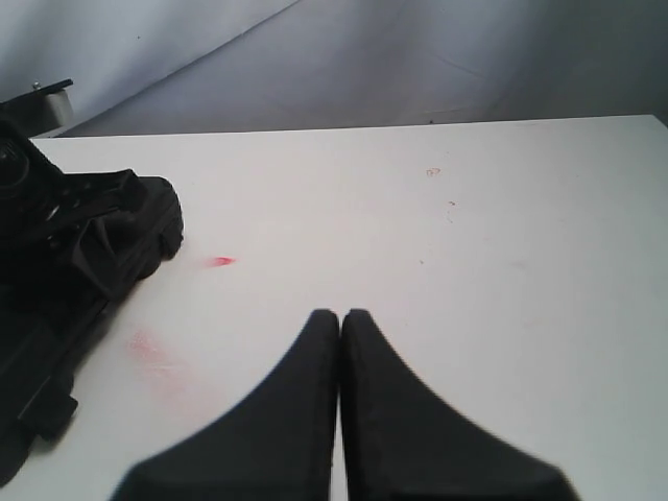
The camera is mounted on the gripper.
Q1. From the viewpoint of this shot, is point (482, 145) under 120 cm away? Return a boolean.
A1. True

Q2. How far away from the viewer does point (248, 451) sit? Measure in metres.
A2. 0.061 m.

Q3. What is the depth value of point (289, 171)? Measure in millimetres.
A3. 593 mm.

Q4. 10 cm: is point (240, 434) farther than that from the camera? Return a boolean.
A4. False

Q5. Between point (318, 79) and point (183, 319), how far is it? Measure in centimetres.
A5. 65.3 cm.

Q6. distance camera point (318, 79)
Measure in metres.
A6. 0.949 m.

